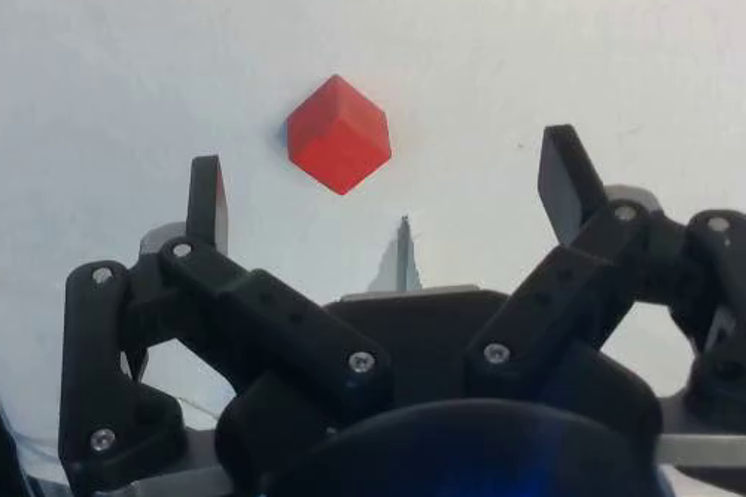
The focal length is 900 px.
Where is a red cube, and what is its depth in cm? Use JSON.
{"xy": [337, 133], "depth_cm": 58.0}
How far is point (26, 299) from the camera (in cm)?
77.7
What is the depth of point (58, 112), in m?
0.636
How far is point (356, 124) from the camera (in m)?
0.584
